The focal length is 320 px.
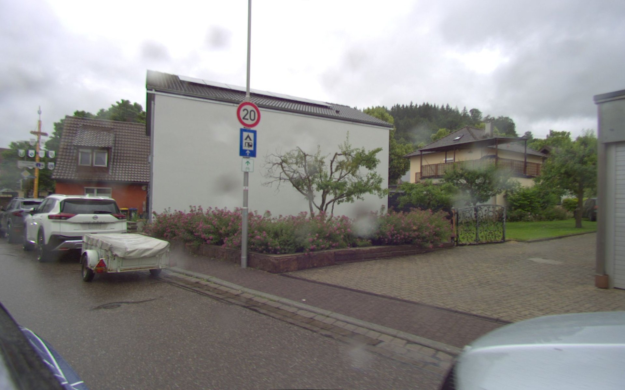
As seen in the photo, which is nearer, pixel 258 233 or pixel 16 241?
pixel 258 233

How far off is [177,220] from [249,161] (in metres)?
4.54

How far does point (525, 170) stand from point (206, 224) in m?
23.3

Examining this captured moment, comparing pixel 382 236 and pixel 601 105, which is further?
pixel 382 236

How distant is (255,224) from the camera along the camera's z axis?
7623 millimetres

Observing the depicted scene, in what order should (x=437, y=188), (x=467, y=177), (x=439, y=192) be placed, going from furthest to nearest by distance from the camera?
(x=467, y=177) → (x=439, y=192) → (x=437, y=188)

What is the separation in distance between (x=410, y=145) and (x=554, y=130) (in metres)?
43.0

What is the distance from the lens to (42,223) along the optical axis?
8.12 metres

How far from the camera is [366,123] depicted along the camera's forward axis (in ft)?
54.1

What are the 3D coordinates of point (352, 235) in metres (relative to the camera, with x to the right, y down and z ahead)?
(1.19, 1.06, 8.57)

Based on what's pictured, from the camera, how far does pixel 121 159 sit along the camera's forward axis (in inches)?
1000

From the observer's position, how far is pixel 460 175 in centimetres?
1752

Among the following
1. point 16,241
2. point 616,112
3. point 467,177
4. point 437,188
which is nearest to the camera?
point 616,112

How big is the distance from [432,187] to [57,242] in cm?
1336

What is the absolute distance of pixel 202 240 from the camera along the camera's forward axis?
29.4ft

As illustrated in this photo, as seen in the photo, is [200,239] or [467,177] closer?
[200,239]

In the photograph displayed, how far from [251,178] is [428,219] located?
7.48 meters

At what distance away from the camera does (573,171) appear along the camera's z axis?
1463 centimetres

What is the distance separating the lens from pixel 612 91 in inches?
213

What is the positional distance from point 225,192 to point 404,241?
7638mm

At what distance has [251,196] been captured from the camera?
45.2 feet

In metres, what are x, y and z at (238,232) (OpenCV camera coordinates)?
(-1.66, 0.90, 7.78)

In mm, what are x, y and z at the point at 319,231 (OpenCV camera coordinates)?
(278, 853, 7501)
